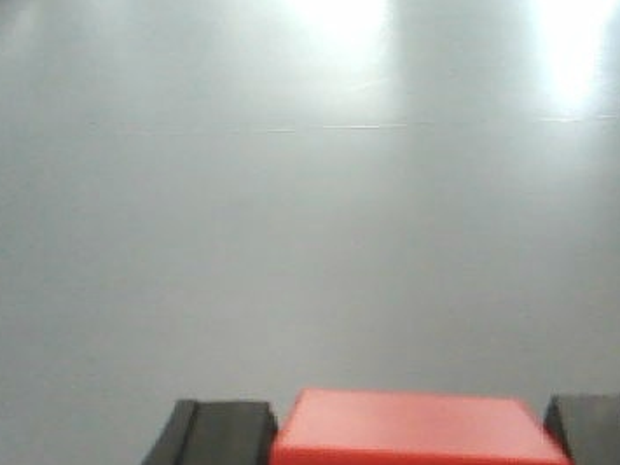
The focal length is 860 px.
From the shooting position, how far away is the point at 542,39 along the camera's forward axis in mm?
2413

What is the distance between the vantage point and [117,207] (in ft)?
6.457

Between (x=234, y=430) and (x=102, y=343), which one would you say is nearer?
(x=234, y=430)

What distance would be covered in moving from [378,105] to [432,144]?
23.8 centimetres

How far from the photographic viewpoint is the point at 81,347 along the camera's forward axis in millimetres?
1634

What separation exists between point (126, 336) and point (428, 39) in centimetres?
131.6

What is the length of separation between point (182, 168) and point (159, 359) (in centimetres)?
61.6

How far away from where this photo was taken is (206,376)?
5.031ft

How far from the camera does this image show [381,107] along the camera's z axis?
220.1 centimetres

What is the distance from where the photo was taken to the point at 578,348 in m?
1.476

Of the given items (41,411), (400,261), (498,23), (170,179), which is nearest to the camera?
(41,411)

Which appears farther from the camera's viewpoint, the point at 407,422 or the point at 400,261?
the point at 400,261

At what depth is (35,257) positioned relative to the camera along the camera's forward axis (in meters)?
1.859

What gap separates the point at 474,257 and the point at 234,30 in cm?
127.9

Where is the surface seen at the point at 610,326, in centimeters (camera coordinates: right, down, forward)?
(53.9, 16.9, 151.0)

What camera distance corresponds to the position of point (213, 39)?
2.611 metres

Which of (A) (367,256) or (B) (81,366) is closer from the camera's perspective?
(B) (81,366)

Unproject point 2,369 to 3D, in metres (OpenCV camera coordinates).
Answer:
(-0.537, 0.242, 1.610)

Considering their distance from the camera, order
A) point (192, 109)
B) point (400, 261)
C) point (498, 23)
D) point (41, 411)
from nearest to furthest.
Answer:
point (41, 411) → point (400, 261) → point (192, 109) → point (498, 23)

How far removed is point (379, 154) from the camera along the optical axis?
2028mm

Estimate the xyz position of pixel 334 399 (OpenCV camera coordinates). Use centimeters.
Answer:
(0.3, 2.1, 11.1)

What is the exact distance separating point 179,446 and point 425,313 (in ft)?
4.945

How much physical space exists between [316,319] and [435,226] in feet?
1.151
